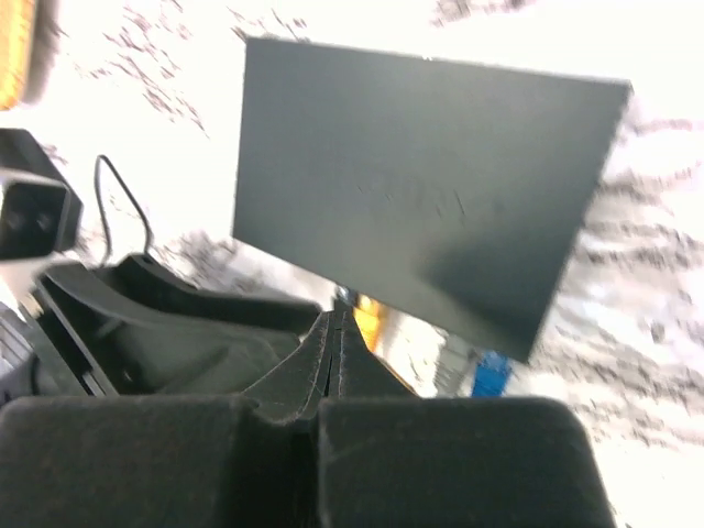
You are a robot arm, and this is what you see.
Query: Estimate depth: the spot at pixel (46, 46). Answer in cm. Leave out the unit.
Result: 34.1
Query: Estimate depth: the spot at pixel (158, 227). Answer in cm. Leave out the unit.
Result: 31.3
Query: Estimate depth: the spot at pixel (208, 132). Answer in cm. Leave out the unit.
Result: 26.0
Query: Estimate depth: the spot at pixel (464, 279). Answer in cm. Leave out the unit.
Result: 16.4
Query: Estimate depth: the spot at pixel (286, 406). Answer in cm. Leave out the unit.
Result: 7.2
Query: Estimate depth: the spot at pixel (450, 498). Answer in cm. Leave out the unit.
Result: 2.9
